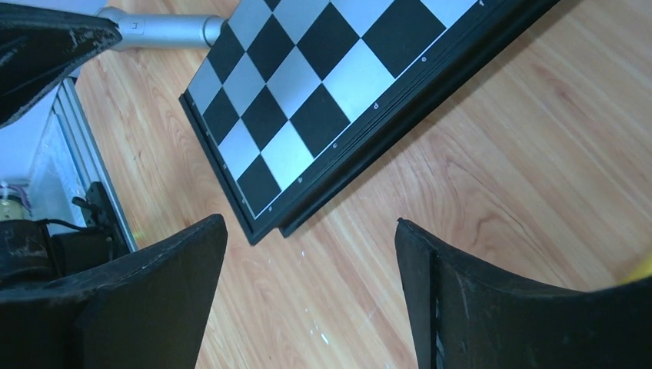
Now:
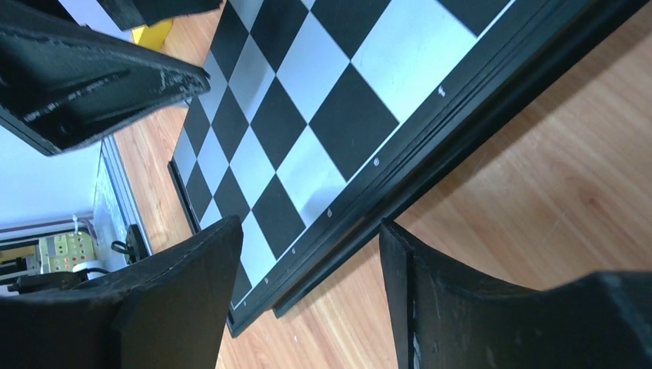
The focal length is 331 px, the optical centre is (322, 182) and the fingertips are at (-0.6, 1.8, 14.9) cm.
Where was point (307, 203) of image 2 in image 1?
[353, 102]
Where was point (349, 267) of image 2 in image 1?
[367, 175]
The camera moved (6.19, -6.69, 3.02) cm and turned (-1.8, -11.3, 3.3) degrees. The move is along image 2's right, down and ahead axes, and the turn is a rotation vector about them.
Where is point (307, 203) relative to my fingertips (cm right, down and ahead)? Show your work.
Match in image 1: (353, 102)
Lens distortion: small
With the camera's turn undone = (353, 102) rotated by (1.8, 11.3, -3.3) degrees = (416, 84)
Parallax in y = 84 - 203 = -119 px
Pixels from centre = 84 - 182 = -98 px
Depth = (focal length * move down - pixels from centre * move ahead) / parallax = (331 * (-6.69) - (-98) * 3.02) / (-119) = (-2214.39 - (-295.96)) / (-119) = -1918.43 / (-119) = 16.1 cm
Right of the camera = (x - centre x) * depth / focal length = (307 - 322) * 16.1 / 331 = -0.7 cm
Down from the camera = (y - centre y) * depth / focal length = (203 - 182) * 16.1 / 331 = 1.0 cm
Offset = (right, down, depth) - fingertips = (-0.7, 1.0, 16.1) - (-0.6, 1.8, 14.9) = (-0.1, -0.8, 1.2) cm
Between the fingers? maybe
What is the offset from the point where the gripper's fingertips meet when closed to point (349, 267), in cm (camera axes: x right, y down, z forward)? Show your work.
Match in image 1: (367, 175)
Lens distortion: small
With the camera's turn undone = (367, 175) rotated by (1.8, 11.3, -3.3) degrees = (435, 159)
Parallax in y = 159 - 267 = -108 px
Pixels from centre = 159 - 182 = -23 px
Depth = (focal length * move down - pixels from centre * move ahead) / parallax = (331 * (-6.69) - (-23) * 3.02) / (-108) = (-2214.39 - (-69.46)) / (-108) = -2144.93 / (-108) = 19.9 cm
Right of the camera = (x - centre x) * depth / focal length = (349 - 322) * 19.9 / 331 = 1.6 cm
Down from the camera = (y - centre y) * depth / focal length = (267 - 182) * 19.9 / 331 = 5.1 cm
Offset = (right, down, depth) - fingertips = (1.6, 5.1, 19.9) - (-0.6, 1.8, 14.9) = (2.2, 3.3, 5.0) cm
Between the fingers? no
